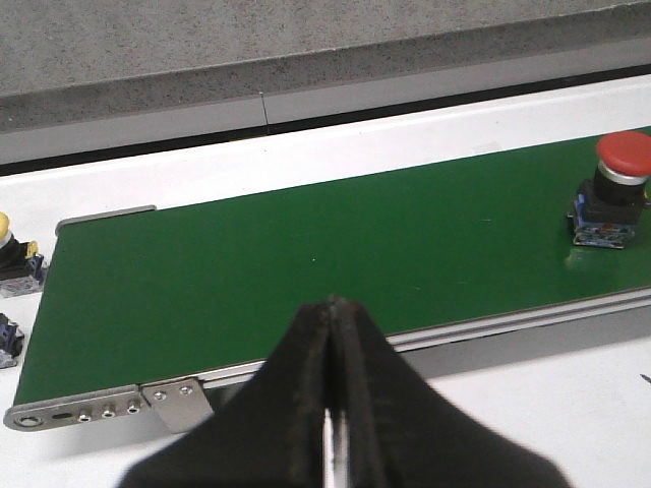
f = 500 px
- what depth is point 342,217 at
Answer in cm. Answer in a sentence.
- Point 342,217 lies at roughly 38.2 cm from the camera.
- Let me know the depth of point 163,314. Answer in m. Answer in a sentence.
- The depth of point 163,314 is 0.333 m.
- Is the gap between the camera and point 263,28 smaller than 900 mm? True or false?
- True.
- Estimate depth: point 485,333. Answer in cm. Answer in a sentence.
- Seen from the camera, point 485,333 lies at a depth of 32.4 cm.
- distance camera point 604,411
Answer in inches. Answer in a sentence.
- From the viewpoint of this photo, point 604,411 is 13.1 in away.
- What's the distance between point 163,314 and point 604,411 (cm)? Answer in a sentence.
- The straight-line distance between point 163,314 and point 604,411 is 30.0 cm.
